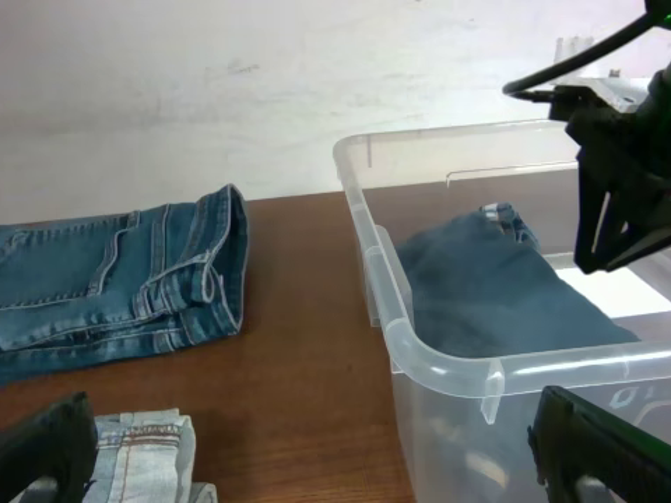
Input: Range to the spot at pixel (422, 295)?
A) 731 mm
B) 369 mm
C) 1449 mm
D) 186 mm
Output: B
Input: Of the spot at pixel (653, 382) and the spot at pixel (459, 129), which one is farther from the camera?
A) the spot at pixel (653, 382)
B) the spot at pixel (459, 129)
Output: B
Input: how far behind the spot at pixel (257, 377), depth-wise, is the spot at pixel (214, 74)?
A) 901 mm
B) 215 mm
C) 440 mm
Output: B
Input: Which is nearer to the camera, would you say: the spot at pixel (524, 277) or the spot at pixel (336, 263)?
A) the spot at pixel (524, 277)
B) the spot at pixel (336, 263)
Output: A
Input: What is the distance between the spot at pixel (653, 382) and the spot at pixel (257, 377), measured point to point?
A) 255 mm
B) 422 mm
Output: A
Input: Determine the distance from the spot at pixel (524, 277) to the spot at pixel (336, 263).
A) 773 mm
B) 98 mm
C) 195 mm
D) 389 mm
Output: C
